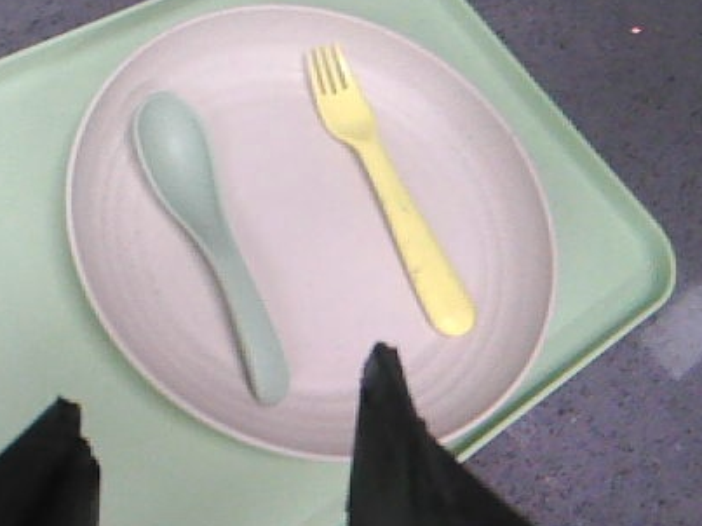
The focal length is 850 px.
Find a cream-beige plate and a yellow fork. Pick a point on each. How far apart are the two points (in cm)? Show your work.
Cream-beige plate: pixel (295, 188), depth ~ 41.2 cm
Yellow fork: pixel (340, 101), depth ~ 43.0 cm
Difference in the image plane ~ 5.1 cm
Depth difference = 43.0 - 41.2 = 1.8 cm
Distance = sqrt(difference in the image plane**2 + depth difference**2) = sqrt(5.1**2 + 1.8**2) = 5.4 cm
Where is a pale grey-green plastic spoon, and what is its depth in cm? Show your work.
Position in the image: (169, 138)
Opposite edges: (153, 94), (264, 403)
Size in pixels = sqrt((264 - 153)**2 + (403 - 94)**2) = 328 px
Real size ~ 14.9 cm
Distance from the camera = focal length * real size / size in pixels = 850 * 14.9 / 328 = 38.6 cm
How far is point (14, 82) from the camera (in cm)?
39.8
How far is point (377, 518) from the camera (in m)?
0.111
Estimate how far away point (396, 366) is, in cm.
12.2
